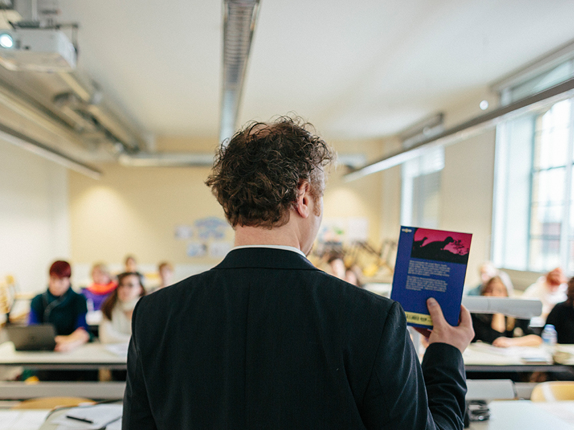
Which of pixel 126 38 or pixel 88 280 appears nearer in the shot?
pixel 126 38

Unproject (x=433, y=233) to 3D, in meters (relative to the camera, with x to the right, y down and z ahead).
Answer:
(0.42, 0.05, 1.18)

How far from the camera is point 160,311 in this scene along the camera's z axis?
2.63ft

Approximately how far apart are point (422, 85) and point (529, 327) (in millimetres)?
3549

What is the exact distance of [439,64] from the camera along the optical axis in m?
5.22

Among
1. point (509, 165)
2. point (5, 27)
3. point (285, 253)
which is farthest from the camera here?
point (509, 165)

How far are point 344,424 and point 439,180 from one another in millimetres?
7740

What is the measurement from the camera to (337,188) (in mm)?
9702

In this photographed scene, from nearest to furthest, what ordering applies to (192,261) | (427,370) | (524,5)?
(427,370), (524,5), (192,261)

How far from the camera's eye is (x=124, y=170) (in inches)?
354

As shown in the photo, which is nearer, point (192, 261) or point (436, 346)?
point (436, 346)

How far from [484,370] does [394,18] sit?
329 cm

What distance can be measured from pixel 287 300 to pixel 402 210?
9.00 metres

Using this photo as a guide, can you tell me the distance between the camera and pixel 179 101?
6.46 metres

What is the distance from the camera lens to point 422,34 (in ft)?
14.3

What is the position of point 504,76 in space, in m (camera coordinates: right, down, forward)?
(2.95, -1.91, 5.72)

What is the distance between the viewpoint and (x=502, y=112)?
3712mm

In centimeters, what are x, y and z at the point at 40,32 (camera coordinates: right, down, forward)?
(-185, -137, 273)

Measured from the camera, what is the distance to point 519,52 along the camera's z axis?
4981 mm

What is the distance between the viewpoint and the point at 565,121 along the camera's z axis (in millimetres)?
5386

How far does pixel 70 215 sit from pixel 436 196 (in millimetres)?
8164

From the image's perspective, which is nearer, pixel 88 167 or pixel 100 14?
pixel 100 14

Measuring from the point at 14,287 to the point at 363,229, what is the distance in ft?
24.9
